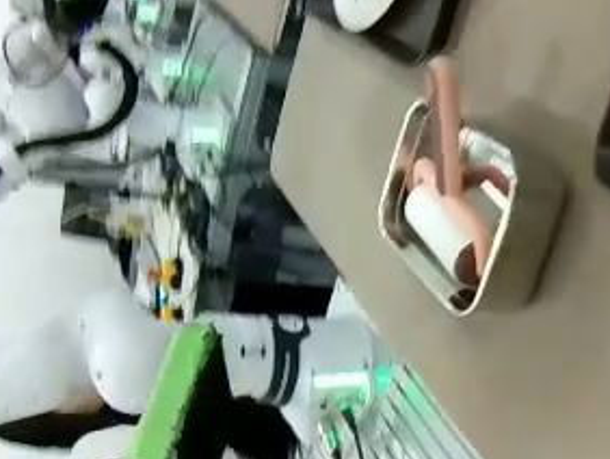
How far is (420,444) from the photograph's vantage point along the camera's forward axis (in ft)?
3.181

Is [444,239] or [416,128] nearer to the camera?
[444,239]

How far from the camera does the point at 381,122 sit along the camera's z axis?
833 millimetres

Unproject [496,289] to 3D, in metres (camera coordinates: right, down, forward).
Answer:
(0.131, 0.043, 0.534)

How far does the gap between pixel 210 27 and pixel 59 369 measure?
1.776m

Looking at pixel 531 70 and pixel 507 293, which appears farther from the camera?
pixel 531 70

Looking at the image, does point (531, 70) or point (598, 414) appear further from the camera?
point (531, 70)

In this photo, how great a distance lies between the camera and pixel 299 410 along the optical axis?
108.4cm

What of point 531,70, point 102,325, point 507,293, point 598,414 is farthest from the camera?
point 102,325

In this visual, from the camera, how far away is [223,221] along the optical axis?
2154 mm

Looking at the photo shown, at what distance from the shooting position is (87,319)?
1002mm

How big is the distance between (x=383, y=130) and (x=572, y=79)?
0.308 m

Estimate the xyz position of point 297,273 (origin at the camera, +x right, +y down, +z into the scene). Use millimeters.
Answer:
(-26, 135, 2402)

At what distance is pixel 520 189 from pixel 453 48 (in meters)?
0.249

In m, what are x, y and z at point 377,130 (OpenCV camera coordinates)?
(0.078, -0.106, 0.845)

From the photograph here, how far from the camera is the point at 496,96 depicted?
63.4 cm

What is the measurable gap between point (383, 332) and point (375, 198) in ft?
0.471

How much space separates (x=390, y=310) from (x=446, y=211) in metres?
0.191

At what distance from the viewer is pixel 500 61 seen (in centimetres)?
63.5

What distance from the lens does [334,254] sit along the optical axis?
0.912 metres

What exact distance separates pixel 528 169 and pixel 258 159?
1.637 meters

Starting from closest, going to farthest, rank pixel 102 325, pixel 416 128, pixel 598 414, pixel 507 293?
1. pixel 598 414
2. pixel 507 293
3. pixel 416 128
4. pixel 102 325

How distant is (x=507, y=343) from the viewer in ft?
1.927
